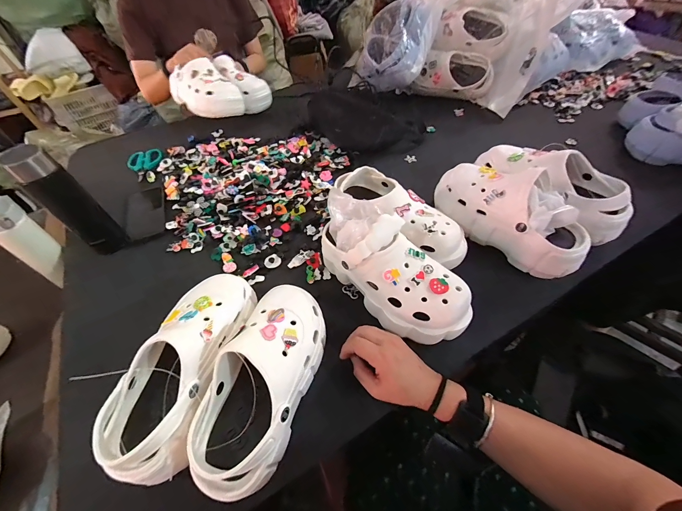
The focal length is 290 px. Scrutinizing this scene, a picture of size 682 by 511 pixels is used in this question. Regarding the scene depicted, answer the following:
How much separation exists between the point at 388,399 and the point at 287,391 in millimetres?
132

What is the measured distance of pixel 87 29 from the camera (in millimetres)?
1777

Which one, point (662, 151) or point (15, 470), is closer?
point (15, 470)

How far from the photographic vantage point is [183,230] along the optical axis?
0.594 m

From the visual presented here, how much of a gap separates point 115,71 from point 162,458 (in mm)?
2510

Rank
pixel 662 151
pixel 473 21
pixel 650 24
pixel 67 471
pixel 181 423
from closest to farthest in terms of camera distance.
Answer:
pixel 181 423
pixel 67 471
pixel 662 151
pixel 473 21
pixel 650 24

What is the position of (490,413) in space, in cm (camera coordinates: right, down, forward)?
(18.3, 19.3, 35.3)

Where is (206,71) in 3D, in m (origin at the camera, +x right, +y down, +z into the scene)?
(-0.344, -0.472, 0.738)

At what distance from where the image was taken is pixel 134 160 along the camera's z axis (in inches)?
29.71

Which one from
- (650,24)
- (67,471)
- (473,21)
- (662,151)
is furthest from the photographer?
(650,24)

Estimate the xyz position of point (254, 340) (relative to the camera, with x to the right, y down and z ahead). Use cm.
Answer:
(-10.5, 10.3, 35.0)

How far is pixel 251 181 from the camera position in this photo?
0.656 metres

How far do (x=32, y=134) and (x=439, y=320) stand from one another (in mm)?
1494

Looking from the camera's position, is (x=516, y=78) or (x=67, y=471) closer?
(x=67, y=471)

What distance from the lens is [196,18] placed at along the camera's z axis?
947 millimetres

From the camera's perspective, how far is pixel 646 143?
63.1 cm

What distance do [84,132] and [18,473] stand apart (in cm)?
106.1

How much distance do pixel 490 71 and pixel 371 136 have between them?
1.271 feet

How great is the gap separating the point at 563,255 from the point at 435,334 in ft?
0.758

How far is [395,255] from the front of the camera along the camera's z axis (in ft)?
1.365

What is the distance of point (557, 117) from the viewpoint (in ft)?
2.597

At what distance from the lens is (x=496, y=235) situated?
0.490m

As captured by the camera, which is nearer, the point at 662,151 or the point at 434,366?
the point at 434,366
